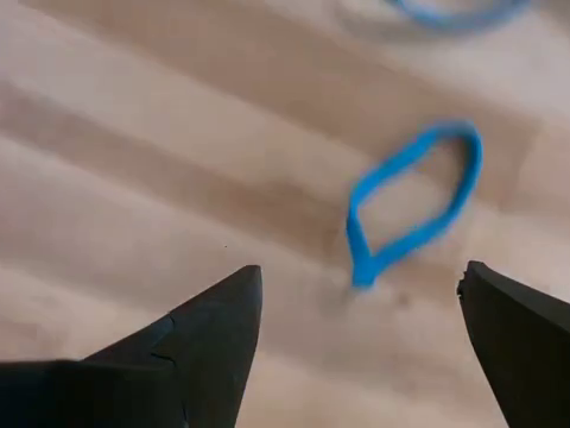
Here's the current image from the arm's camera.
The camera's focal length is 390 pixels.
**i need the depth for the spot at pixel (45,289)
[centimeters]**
roughly 15.7 centimeters

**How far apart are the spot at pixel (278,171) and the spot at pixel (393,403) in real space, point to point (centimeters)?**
roughly 11.1 centimeters

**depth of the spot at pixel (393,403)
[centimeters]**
roughly 16.4 centimeters

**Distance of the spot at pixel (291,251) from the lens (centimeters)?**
roughly 15.4 centimeters

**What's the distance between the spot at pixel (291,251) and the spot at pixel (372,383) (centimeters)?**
roughly 6.8 centimeters

